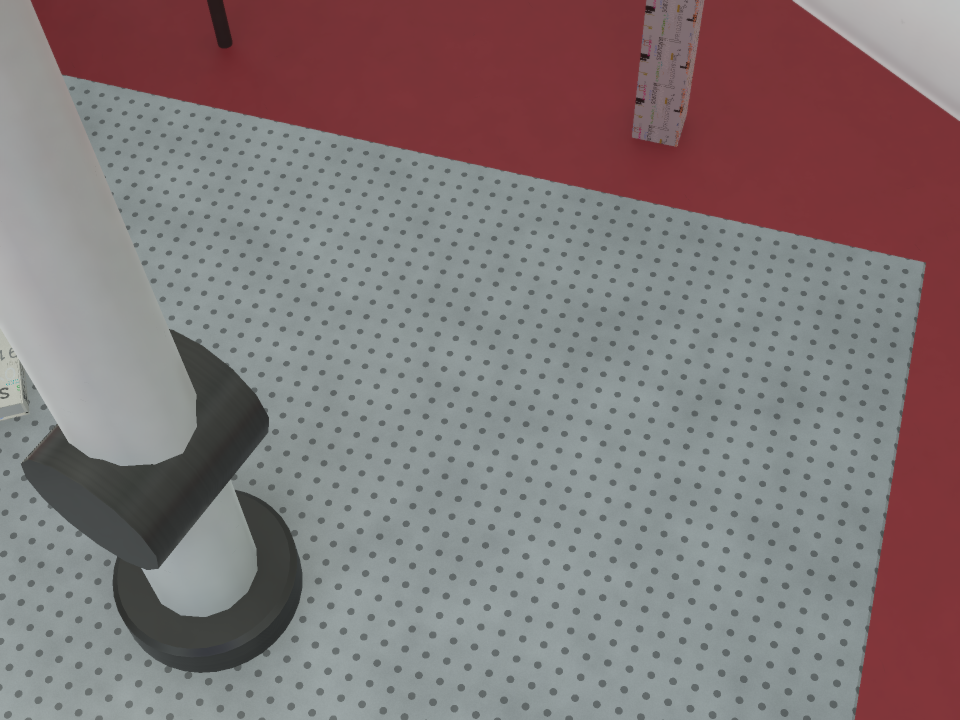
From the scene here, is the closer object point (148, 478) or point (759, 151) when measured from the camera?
point (148, 478)

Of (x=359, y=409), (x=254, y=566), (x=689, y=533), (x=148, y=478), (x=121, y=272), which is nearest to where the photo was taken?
(x=121, y=272)

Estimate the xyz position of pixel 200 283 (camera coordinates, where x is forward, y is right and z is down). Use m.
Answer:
(1.020, -0.215, -0.059)

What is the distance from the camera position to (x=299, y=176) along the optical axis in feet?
3.536

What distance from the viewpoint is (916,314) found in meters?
0.991

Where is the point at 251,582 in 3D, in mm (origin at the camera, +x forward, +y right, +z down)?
(843, -145, 141)

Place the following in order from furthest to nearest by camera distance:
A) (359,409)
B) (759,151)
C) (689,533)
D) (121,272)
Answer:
(759,151)
(359,409)
(689,533)
(121,272)

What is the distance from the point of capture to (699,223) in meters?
1.042

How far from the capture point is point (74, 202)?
1.748ft

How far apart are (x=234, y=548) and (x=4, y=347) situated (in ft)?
0.962

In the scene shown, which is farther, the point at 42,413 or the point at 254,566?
the point at 42,413

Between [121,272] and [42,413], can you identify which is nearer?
[121,272]

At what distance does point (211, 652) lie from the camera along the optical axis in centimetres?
82.1

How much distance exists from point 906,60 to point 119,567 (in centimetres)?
72.2

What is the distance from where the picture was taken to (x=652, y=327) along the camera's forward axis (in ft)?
3.243

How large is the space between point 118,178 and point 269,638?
17.03 inches

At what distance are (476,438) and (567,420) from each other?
6.6cm

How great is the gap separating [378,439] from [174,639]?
0.203 m

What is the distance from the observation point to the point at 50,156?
0.509 meters

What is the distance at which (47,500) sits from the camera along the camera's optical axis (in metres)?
0.727

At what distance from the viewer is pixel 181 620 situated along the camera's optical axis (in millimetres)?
831

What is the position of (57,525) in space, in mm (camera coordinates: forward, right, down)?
(908, -289, 113)

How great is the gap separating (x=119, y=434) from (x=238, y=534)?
16.5 centimetres
